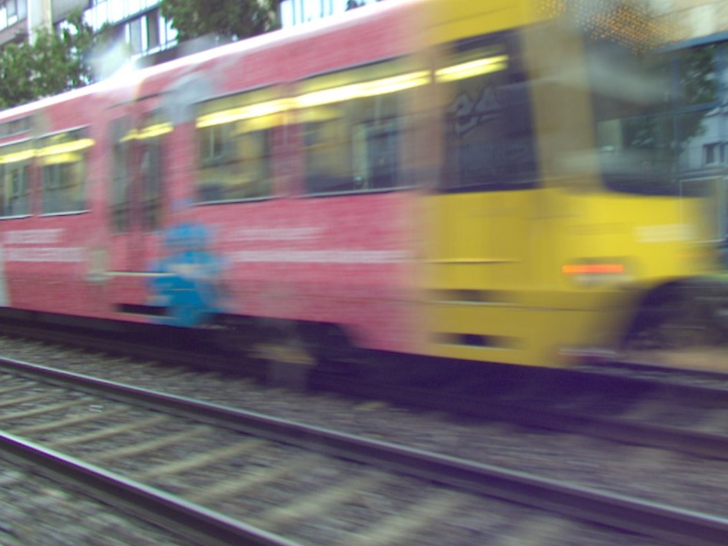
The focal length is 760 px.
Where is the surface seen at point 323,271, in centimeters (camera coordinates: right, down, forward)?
(-36, -1, 695)

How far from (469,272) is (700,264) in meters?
1.71

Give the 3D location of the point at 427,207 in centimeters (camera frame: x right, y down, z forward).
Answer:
(51, -51, 608)

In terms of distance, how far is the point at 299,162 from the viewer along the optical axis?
10790mm

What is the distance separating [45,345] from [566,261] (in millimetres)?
8770

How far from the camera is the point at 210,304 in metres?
8.22

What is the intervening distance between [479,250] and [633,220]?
1207mm

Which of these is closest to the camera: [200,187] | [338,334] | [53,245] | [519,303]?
[519,303]

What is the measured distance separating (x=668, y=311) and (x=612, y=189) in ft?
2.86

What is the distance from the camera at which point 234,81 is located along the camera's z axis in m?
7.81

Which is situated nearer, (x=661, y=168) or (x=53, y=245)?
(x=661, y=168)

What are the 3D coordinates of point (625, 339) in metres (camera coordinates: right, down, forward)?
(1.76, 0.44, 5.04)

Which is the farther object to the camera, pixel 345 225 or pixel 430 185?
pixel 345 225

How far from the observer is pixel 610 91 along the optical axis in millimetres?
5036

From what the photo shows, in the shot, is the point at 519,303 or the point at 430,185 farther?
the point at 430,185

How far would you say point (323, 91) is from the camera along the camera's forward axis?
9.70 m

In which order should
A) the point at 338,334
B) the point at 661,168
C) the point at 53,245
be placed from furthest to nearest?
1. the point at 53,245
2. the point at 338,334
3. the point at 661,168

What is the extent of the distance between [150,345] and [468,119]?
299 inches

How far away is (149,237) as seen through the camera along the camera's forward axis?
897 cm

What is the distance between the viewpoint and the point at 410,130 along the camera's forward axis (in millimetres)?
7306

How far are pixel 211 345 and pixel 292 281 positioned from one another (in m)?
4.47

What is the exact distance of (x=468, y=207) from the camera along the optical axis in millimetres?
5791

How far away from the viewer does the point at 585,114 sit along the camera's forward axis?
16.7ft
